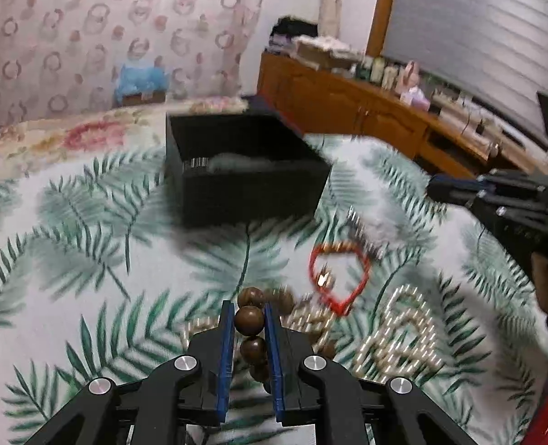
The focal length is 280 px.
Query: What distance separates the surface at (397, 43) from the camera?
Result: 1549 mm
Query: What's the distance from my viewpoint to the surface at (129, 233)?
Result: 207 mm
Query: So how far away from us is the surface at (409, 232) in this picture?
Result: 287 mm
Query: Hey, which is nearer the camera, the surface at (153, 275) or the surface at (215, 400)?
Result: the surface at (215, 400)
